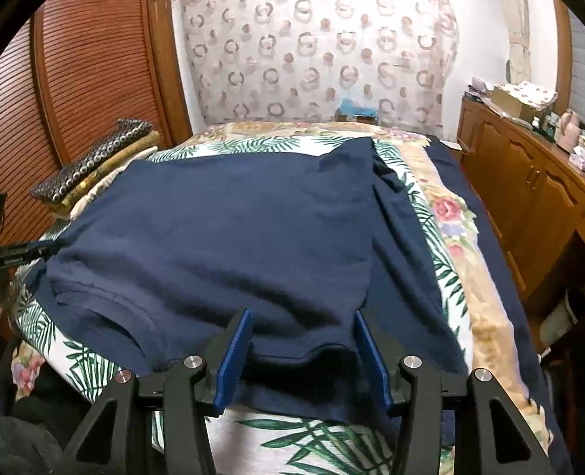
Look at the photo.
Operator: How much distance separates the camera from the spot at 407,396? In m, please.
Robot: About 0.060 m.
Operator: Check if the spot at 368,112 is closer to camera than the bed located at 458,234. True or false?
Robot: False.
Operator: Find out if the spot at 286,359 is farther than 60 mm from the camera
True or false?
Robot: True.
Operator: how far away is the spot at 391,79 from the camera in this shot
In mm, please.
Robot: About 1620 mm.
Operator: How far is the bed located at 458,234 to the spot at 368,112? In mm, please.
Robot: About 1484 mm.
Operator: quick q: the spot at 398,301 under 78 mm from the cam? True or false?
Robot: False.
